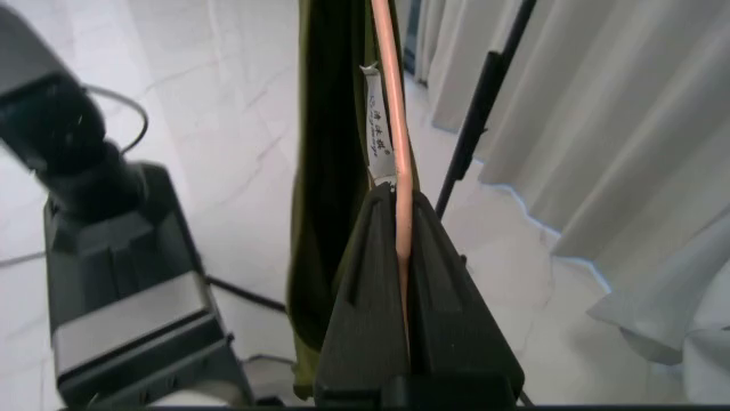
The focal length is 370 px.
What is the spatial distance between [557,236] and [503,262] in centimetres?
26.3

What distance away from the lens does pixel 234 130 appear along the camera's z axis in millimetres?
1579

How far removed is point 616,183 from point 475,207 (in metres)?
0.489

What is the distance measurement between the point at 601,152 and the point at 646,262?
35.2cm

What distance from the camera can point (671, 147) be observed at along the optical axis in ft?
3.078

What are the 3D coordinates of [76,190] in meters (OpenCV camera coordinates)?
(-0.316, -0.016, 0.402)

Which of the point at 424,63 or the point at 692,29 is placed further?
the point at 424,63

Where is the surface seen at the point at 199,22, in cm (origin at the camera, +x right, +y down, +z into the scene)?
(-100.4, -112.6, 224.2)

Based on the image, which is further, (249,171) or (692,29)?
(249,171)

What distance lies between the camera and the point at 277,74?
1.910m

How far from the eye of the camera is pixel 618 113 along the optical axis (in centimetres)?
103.6

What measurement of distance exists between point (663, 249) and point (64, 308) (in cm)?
132.6

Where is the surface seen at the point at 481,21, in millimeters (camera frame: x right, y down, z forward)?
(455, -695, 1376)

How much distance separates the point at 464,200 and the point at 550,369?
66.6 centimetres

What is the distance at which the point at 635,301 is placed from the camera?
0.645 meters

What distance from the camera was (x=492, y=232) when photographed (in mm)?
1362

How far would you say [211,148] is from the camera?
148.6 centimetres

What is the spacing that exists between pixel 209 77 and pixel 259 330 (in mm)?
1382

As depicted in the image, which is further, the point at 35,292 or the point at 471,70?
the point at 471,70

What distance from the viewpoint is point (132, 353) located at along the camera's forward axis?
35.6 cm

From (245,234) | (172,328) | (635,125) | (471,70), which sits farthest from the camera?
(471,70)

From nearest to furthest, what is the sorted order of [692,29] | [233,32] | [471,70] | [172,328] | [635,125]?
1. [172,328]
2. [692,29]
3. [635,125]
4. [471,70]
5. [233,32]

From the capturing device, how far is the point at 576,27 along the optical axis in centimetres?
107.6
